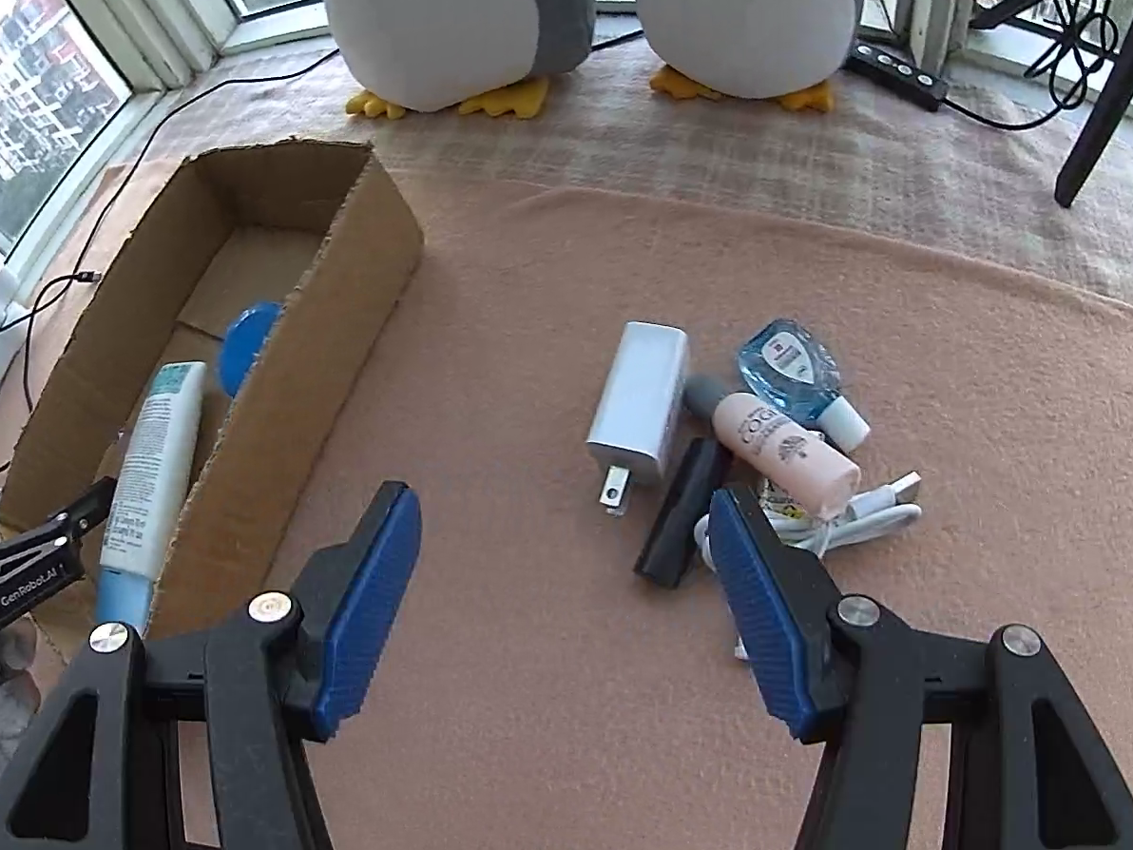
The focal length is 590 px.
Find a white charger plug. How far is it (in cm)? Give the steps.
Position in the image: (631, 426)
Endpoints: (612, 514), (656, 325)
Size in the image = √((656 - 612)² + (514 - 325)²) = 194 px
True size ≈ 6.5 cm
Depth = focal length · true size / size in the image = 590 · 6.5 / 194 = 19.8 cm
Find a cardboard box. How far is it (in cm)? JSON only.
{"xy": [303, 224], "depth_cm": 31.0}
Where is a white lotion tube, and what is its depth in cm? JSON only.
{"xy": [778, 447], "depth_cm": 16.9}
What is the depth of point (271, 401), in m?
0.200
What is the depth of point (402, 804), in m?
0.160
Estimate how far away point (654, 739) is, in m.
0.160
